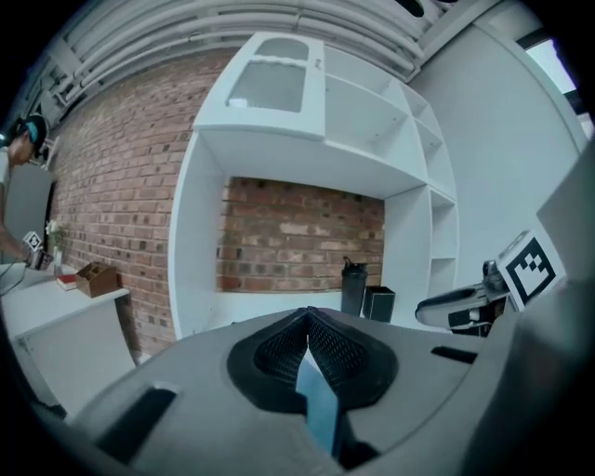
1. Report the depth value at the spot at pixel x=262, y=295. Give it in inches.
18.6 inches
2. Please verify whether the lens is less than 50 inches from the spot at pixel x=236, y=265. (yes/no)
Yes
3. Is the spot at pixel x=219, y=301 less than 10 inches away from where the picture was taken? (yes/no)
No
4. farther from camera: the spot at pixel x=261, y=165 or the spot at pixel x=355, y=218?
The spot at pixel x=355, y=218
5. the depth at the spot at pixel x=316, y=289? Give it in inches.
23.1 inches
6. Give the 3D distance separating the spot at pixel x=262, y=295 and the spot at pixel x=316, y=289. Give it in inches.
9.2 inches
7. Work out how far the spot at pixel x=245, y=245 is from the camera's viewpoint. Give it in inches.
20.9 inches
